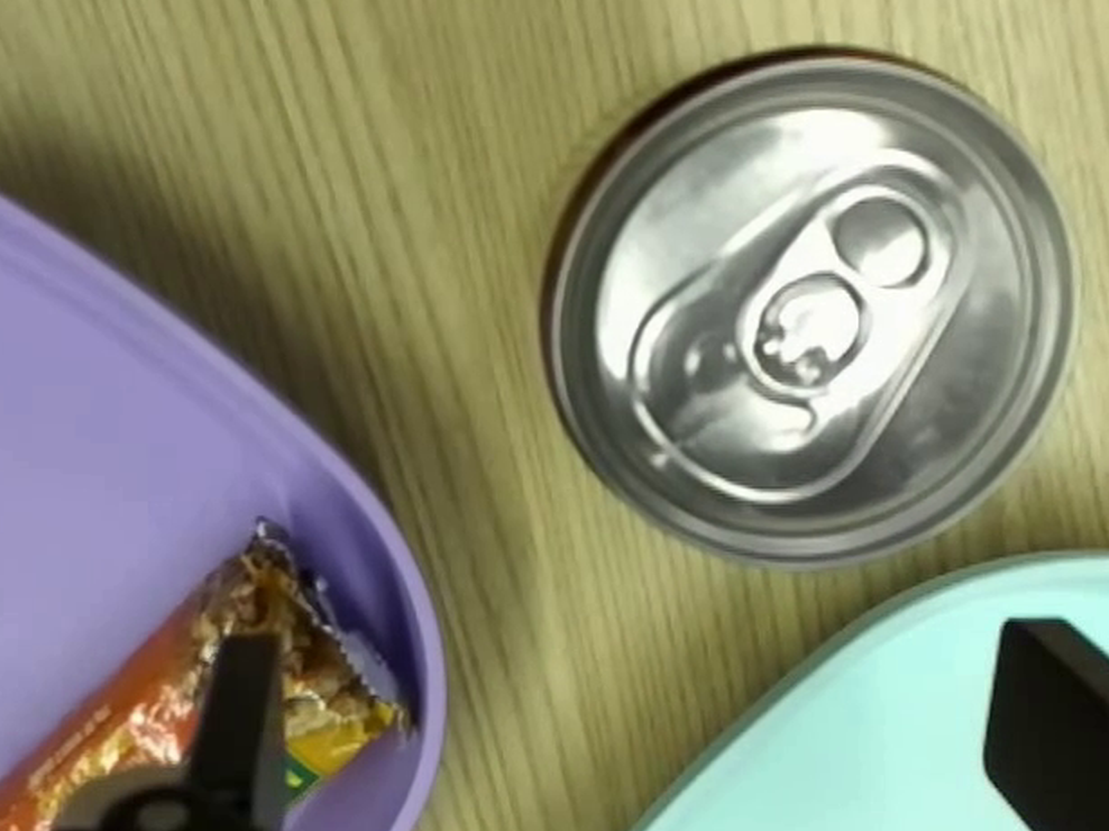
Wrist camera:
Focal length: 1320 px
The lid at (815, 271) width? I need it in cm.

5.5 centimeters

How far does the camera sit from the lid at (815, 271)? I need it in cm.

13.8 centimeters

